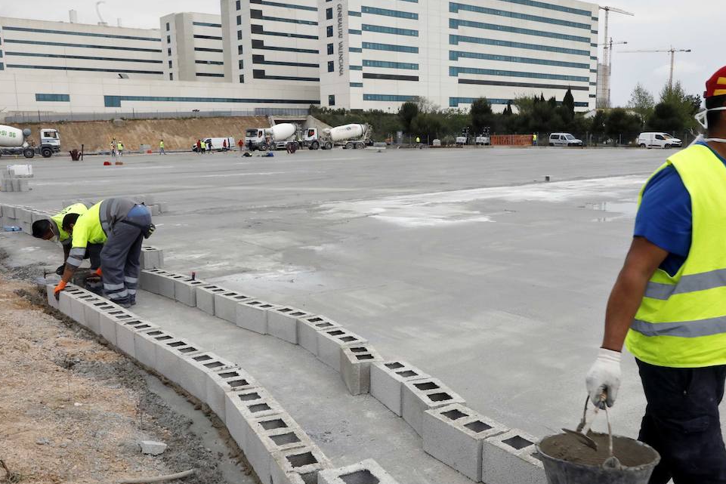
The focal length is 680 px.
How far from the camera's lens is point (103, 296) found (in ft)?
25.4

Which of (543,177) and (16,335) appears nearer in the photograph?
(16,335)

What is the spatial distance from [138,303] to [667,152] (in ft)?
159

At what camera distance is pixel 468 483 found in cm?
358

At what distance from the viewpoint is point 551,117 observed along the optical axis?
70.7 metres

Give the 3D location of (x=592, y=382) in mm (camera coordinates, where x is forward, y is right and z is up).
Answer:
(2368, 823, -503)

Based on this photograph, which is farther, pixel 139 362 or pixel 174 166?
pixel 174 166

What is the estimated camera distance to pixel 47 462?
386 centimetres

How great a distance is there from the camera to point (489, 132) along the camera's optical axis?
75186 millimetres

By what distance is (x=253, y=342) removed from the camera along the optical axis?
6144mm

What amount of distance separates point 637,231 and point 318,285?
19.9 feet

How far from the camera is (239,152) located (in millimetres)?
63013

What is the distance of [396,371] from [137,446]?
1.72m

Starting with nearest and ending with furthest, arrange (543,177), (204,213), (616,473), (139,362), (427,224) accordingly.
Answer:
(616,473)
(139,362)
(427,224)
(204,213)
(543,177)

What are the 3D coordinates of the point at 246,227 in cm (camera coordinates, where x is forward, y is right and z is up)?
(1311, -221, 27)

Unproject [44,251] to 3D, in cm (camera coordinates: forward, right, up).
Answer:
(1145, -519, -16)

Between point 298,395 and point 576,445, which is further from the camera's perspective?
point 298,395

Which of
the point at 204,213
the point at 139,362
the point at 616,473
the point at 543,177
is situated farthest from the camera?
the point at 543,177

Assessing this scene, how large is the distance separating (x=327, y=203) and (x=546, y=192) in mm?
6375

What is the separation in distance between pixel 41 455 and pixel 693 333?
3.51 meters

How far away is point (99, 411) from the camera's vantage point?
4712 mm

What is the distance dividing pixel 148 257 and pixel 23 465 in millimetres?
5303

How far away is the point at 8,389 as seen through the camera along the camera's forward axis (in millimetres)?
4972
